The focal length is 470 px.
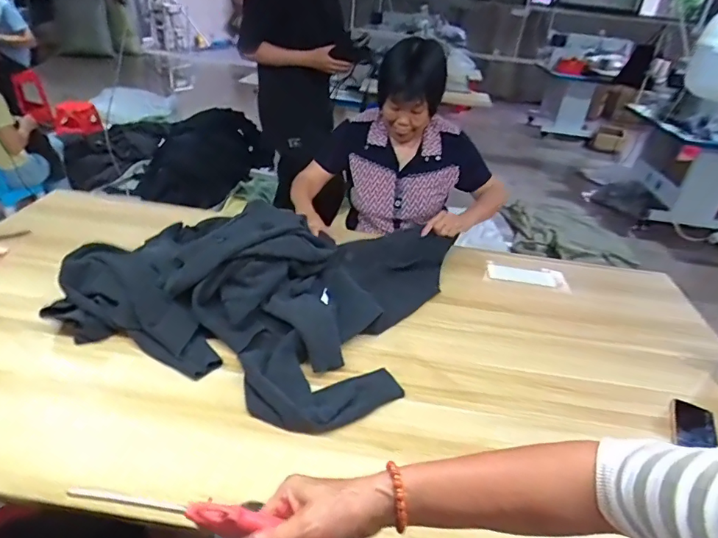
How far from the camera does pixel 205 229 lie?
1326mm

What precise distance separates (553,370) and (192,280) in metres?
0.818

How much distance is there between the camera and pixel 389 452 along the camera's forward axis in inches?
32.88

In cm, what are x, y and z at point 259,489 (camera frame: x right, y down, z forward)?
(-15.9, 35.1, 74.9)

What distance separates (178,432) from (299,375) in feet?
0.795

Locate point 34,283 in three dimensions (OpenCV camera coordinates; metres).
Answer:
(-0.787, 0.035, 1.142)

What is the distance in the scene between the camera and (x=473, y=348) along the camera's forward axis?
1104 mm

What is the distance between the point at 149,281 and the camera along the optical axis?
1.015 metres

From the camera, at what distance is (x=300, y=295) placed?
109.4 centimetres

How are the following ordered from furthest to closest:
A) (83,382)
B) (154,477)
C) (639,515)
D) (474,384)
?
1. (474,384)
2. (83,382)
3. (154,477)
4. (639,515)

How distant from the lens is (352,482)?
1.350 ft

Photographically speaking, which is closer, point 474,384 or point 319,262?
point 474,384

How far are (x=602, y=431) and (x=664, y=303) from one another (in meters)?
0.597

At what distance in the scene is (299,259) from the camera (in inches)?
43.04

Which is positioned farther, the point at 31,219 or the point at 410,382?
the point at 31,219

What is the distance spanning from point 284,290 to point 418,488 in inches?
28.83

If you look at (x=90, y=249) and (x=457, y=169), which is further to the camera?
(x=457, y=169)

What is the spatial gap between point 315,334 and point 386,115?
0.689m

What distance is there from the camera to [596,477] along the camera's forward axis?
15.62 inches

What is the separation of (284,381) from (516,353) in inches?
21.55

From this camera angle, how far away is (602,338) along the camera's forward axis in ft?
3.817

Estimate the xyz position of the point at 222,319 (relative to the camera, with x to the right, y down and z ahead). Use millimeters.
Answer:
(-292, 108, 1008)

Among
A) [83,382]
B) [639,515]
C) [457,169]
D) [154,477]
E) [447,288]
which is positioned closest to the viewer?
[639,515]
